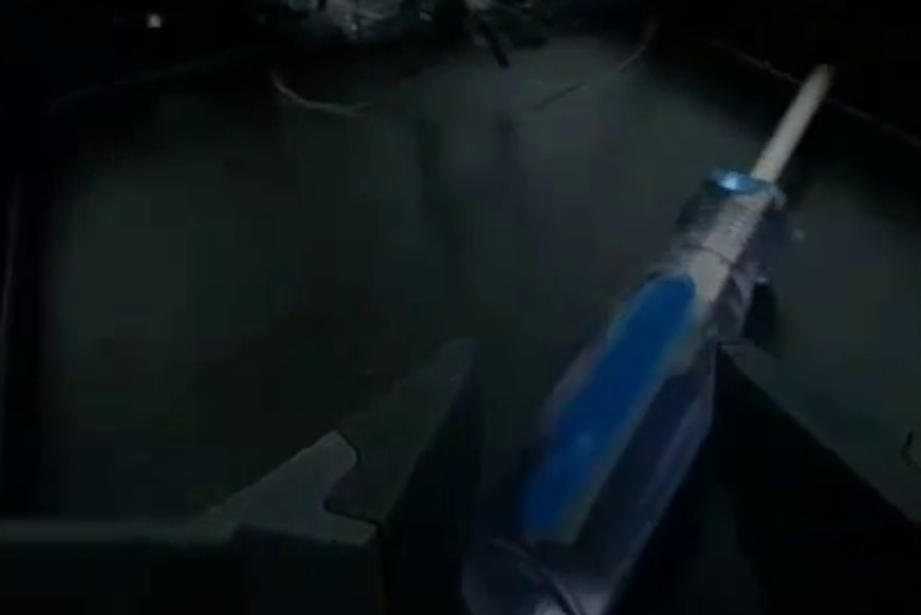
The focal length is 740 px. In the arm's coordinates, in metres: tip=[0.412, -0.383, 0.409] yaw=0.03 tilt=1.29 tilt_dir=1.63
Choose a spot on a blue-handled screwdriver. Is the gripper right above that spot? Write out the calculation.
Blue-handled screwdriver: pixel (620, 408)
Going straight down, the gripper lands at: (595, 396)
Error right in the image ~ 0.004 m
Error up in the image ~ -0.002 m
Image right, in the arm's axes = (cos(yaw), sin(yaw)) = (cos(0.03), sin(0.03)) = (1.000, 0.030)
Image up, in the arm's axes = (-sin(yaw), cos(yaw)) = (-0.030, 1.000)
Move = error right * image right + error up * image up = 0.004 * (1.000, 0.030) + (-0.002) * (-0.030, 1.000) = (0.004, -0.002) m
Goal = tip + move = (0.412, -0.383) + (0.004, -0.002) = (0.416, -0.385) m
Length of the move = sqrt(0.004**2 + (-0.002)**2) = 0.004 m
Lined up (within 0.02 m)? 0.004 < 0.02, so yes
